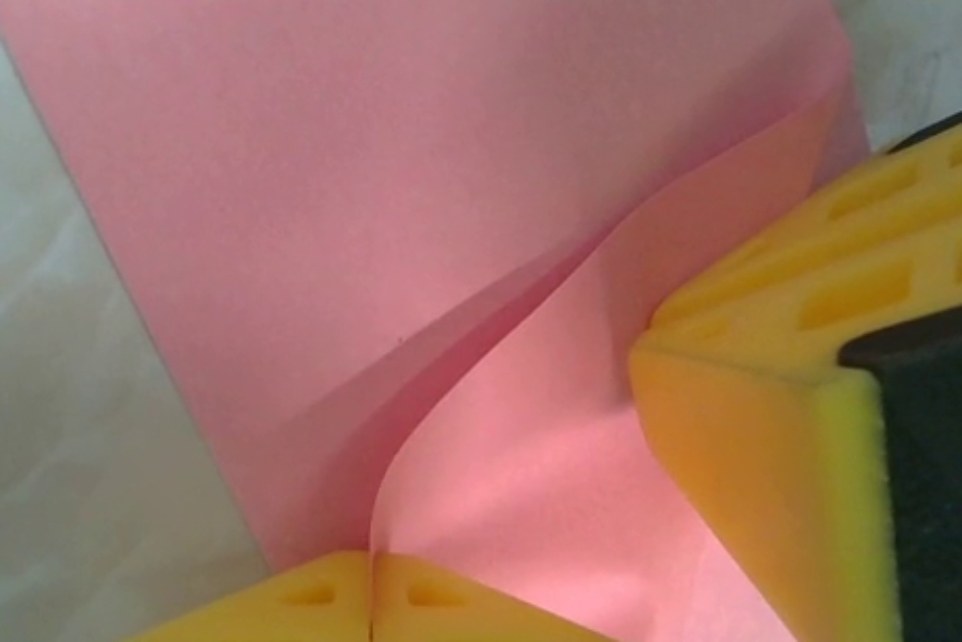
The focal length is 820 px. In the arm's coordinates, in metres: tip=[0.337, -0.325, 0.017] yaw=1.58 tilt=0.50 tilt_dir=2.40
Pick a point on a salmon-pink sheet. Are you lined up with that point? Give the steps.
Salmon-pink sheet: at (367, 53)
Spot straight below the gripper: (365, 586)
Gap right in the image ≈ 0.000 m
Gap up in the image ≈ 0.060 m
Image right, in the arm's axes = (cos(yaw), sin(yaw)) = (cos(1.58), sin(1.58)) = (-0.009, 1.000)
Image up, in the arm's axes = (-sin(yaw), cos(yaw)) = (-1.000, -0.009)
Move = gap right × image right + gap up × image up = 0.000 × (-0.009, 1.000) + 0.060 × (-1.000, -0.009) = (-0.060, -0.001) m
New position = tip + move = (0.337, -0.325) + (-0.060, -0.001) = (0.277, -0.326) m
Length of the move = √((-0.060)² + (-0.001)²) = 0.060 m
Lined up (within 0.02 m)? 0.060 ≥ 0.02, so no
